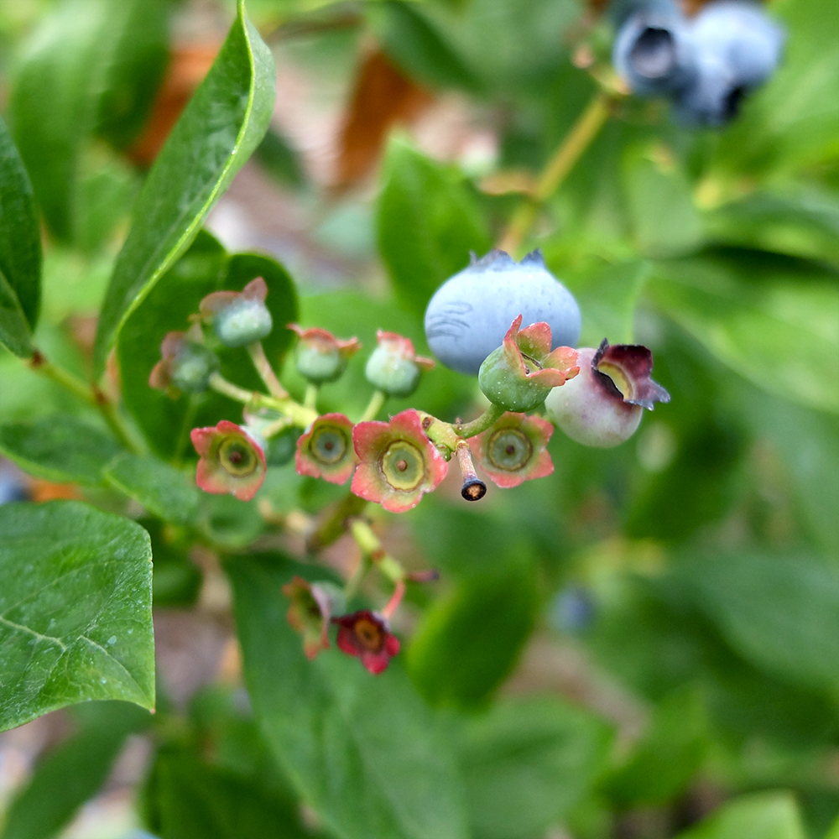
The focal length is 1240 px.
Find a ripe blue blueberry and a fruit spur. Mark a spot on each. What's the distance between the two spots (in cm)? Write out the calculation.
Ripe blue blueberry: pixel (496, 307), depth ≈ 11.2 cm
Fruit spur: pixel (409, 443), depth ≈ 10.7 cm
Gap in the image plane ≈ 1.4 cm
Depth gap = 11.2 - 10.7 = 0.5 cm
Distance = √(gap in the image plane² + depth gap²) = √(1.4² + 0.5²) = 1.5 cm
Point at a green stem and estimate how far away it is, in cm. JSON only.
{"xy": [557, 169], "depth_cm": 19.3}
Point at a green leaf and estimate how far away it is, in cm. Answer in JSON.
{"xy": [174, 316], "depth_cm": 12.9}
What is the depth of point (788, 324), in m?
0.171
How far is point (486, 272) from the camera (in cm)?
11.4
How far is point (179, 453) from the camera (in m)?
0.143
